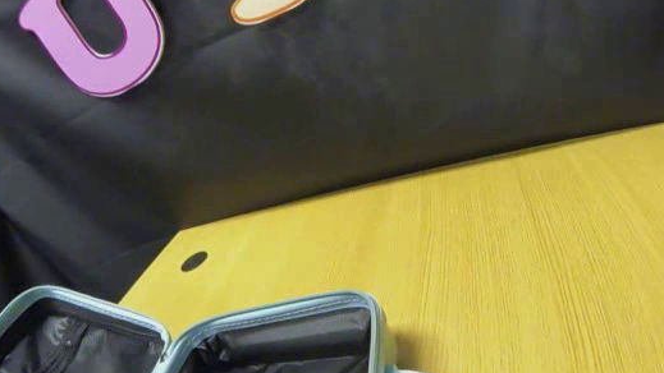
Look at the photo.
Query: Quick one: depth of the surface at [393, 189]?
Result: approximately 0.641 metres
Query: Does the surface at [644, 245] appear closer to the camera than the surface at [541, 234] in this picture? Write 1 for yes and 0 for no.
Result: 1
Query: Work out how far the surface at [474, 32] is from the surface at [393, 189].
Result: approximately 0.304 metres
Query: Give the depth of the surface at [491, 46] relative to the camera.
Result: approximately 0.541 metres
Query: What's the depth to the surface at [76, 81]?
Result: approximately 0.602 metres
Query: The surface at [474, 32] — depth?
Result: approximately 0.536 metres
